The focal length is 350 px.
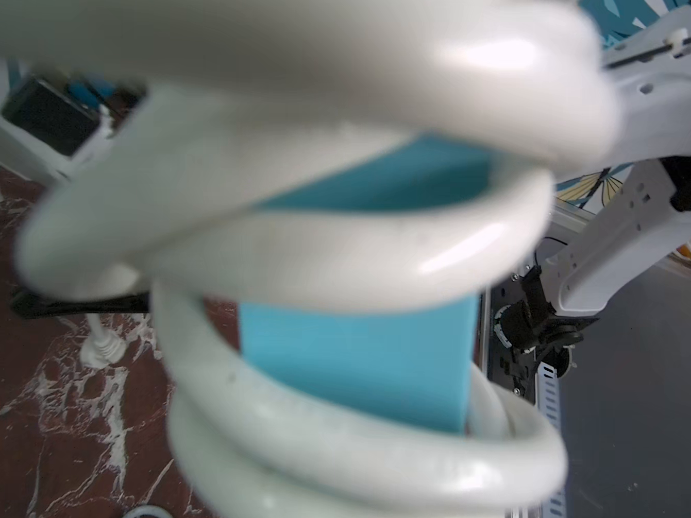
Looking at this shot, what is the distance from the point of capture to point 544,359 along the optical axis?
54.7 cm

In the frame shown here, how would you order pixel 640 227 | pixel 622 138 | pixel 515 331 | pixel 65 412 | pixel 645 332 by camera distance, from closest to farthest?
pixel 622 138, pixel 640 227, pixel 65 412, pixel 515 331, pixel 645 332

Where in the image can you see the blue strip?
[354, 362]

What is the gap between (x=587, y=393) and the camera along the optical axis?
538 millimetres

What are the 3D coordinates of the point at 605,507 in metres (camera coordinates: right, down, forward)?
(0.348, 0.311, 0.467)

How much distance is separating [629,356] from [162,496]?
0.712m

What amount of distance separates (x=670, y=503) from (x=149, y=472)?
2.241 ft

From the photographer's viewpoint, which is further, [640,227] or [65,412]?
[65,412]

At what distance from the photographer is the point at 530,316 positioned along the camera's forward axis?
45.3 centimetres

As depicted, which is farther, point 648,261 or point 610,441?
point 610,441

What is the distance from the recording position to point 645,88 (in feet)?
0.602

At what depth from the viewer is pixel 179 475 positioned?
371 millimetres

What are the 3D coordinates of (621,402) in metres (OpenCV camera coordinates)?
(0.434, 0.211, 0.545)

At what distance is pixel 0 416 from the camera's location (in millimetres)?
353

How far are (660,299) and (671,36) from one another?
67.9cm

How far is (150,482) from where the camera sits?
14.24 inches

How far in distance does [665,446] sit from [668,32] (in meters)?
0.604

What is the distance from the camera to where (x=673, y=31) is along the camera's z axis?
0.606ft
